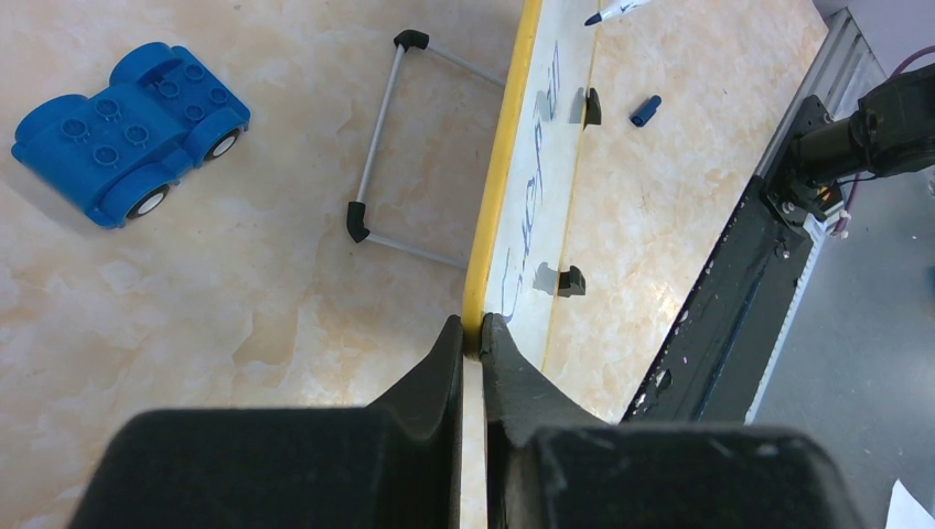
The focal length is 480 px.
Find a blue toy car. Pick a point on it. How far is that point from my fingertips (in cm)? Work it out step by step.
Where the fingertips would meet: at (475, 326), depth: about 14.9 cm
Blue toy car: at (111, 146), depth: about 21.7 cm
Forward = object depth - fingertip depth = 21.7 - 14.9 = 6.8 cm
Right of the fingertips: about -16.7 cm
Down from the fingertips: about -7.4 cm
Distance = sqrt(forward^2 + right^2 + down^2) = sqrt(6.8^2 + (-16.7)^2 + (-7.4)^2) = 19.5 cm
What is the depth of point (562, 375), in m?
0.36
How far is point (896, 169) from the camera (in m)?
0.46
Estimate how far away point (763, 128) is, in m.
0.54
